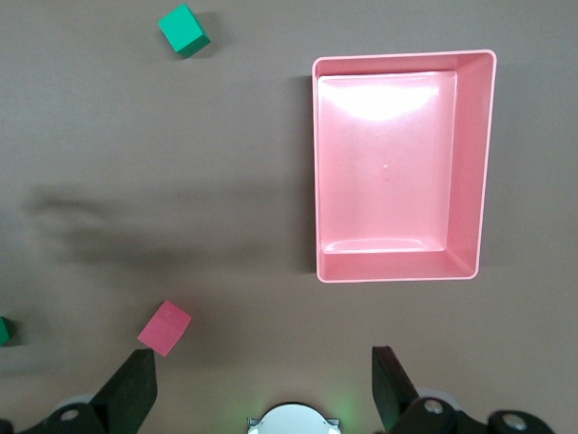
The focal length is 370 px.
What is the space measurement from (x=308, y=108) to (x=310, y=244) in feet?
0.760

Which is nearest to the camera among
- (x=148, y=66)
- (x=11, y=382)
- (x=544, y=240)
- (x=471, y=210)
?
(x=471, y=210)

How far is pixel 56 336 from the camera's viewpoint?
0.723m

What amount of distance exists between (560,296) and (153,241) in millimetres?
741

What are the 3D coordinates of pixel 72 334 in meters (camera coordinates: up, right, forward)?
(-0.233, -0.428, 0.721)

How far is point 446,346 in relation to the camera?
27.23 inches

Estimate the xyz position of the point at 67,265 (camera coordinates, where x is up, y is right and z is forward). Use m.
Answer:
(-0.090, -0.414, 0.684)

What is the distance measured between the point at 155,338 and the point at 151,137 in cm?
35.0

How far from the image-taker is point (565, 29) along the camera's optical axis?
551 mm

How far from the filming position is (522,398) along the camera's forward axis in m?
0.712

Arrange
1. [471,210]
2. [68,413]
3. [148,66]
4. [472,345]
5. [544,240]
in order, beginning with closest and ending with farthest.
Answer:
[68,413] → [471,210] → [148,66] → [544,240] → [472,345]

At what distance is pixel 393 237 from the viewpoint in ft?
2.110

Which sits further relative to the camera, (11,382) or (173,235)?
(11,382)

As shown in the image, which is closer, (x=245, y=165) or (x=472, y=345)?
(x=245, y=165)

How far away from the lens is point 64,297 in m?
0.702

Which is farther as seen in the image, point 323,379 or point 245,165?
point 323,379

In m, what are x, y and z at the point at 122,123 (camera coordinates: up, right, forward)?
(0.157, -0.280, 0.615)

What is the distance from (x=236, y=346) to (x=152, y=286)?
0.198m

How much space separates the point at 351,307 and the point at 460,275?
0.207m

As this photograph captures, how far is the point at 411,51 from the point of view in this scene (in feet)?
1.871

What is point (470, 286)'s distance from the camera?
660 mm

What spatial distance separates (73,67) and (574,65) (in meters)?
0.792

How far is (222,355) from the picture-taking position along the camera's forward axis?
2.354 ft
